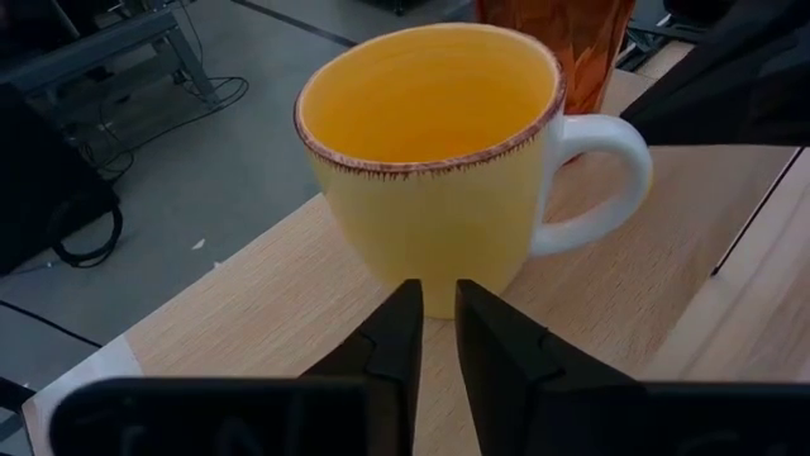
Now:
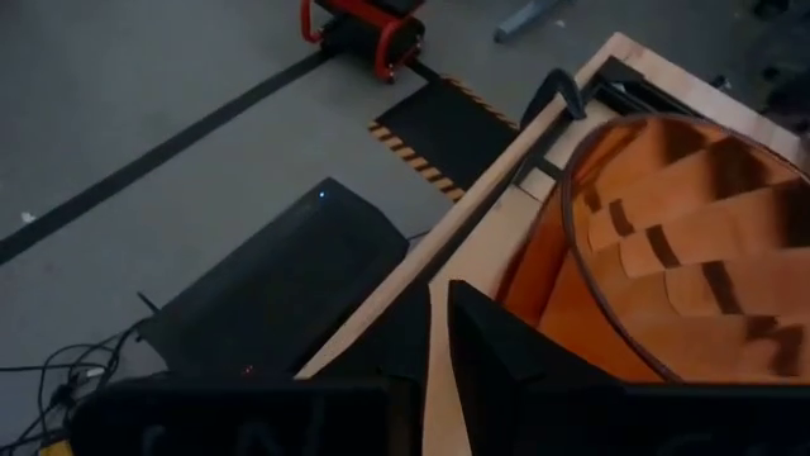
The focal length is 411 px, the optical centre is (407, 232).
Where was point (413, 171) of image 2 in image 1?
hidden
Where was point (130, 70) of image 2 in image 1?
[294, 155]
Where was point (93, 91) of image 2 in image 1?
[268, 174]
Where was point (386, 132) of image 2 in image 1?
hidden
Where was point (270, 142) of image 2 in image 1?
hidden
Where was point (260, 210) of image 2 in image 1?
hidden
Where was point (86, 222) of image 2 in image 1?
hidden
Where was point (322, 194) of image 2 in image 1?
hidden
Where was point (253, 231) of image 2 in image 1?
hidden
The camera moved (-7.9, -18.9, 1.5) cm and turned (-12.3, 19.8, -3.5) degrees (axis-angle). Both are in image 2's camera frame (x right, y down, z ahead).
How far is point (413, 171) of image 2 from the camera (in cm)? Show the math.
In image 1: hidden, so can't triangulate
Estimated depth ≈ 146.8 cm
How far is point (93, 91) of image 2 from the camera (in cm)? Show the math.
In image 1: (268, 174)
Lens distortion: small
With the camera's turn undone = (268, 174) rotated by (12.3, -19.8, 3.5) degrees = (71, 39)
Disparity in y = 39 - 91 = -52 px
Pixels from centre = 39 - 232 = -193 px
Depth = (focal length * move down - pixels from centre * move ahead) / disparity = (411 * (-18.9) - (-193) * 1.5) / (-52) = (-7767.9 - (-289.5)) / (-52) = -7478.4 / (-52) = 143.8 cm
